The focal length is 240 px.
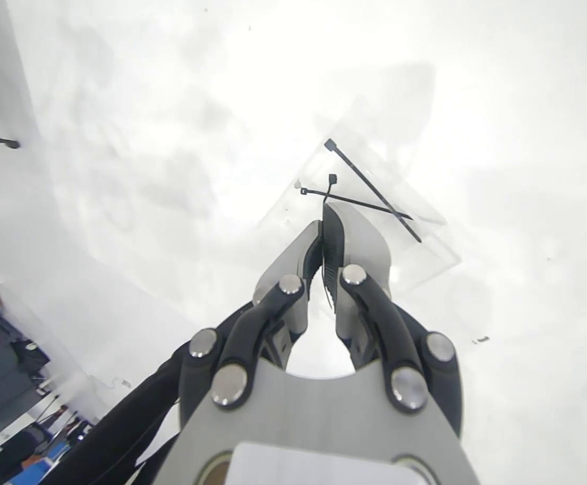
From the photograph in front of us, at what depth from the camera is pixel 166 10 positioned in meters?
0.156

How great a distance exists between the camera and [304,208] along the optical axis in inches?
7.11

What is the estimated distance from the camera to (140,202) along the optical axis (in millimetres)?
265

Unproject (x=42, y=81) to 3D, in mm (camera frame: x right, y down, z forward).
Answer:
(-242, -159, 244)

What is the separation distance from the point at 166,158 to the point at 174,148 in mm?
16

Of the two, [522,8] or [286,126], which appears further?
[286,126]

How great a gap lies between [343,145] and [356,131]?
12mm

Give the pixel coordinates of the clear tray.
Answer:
(428, 252)

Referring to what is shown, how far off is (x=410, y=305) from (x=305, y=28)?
0.657 feet

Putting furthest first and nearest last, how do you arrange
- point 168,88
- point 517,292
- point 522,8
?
point 168,88 → point 517,292 → point 522,8

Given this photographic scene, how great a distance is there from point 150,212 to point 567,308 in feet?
1.151

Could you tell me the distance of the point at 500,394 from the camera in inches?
7.11

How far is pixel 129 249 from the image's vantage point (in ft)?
1.029

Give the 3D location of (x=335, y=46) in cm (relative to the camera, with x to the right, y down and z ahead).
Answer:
(2.4, -11.2, 12.1)

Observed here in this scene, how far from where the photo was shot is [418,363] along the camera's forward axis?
6.3 centimetres

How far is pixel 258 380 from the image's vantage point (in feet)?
0.217

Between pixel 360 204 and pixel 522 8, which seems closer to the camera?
pixel 522 8

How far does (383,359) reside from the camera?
65mm
